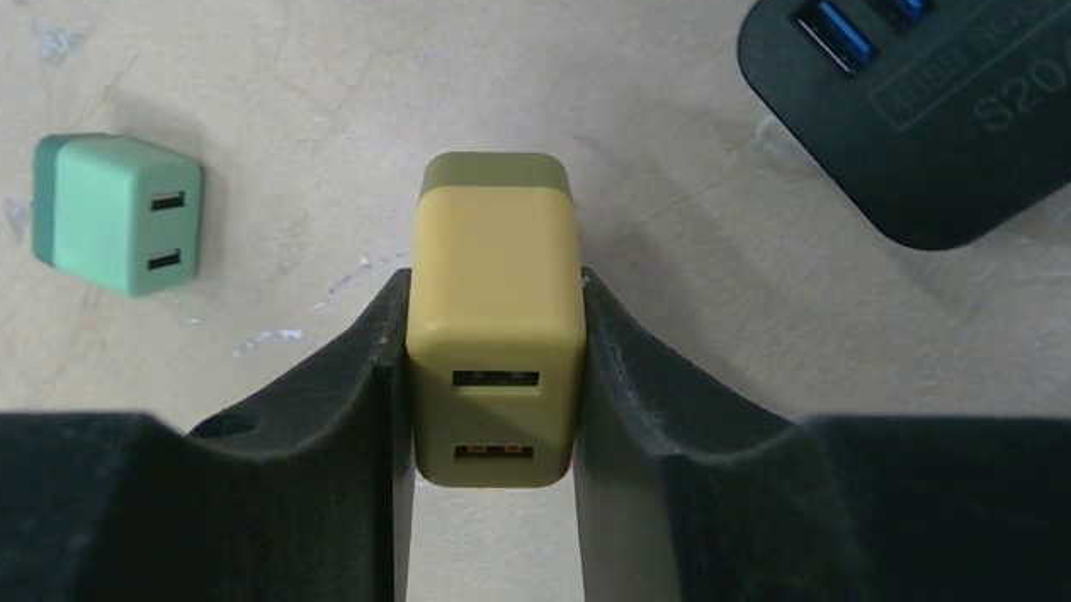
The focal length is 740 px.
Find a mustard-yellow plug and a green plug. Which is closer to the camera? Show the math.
Mustard-yellow plug: pixel (493, 313), depth ≈ 11.2 cm
Green plug: pixel (116, 211), depth ≈ 20.7 cm
Depths: 11.2 < 20.7
Answer: mustard-yellow plug
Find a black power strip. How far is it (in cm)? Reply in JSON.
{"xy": [995, 41], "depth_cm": 9.9}
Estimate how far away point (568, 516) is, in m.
0.181
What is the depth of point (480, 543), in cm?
19.4
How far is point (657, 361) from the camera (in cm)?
9.5
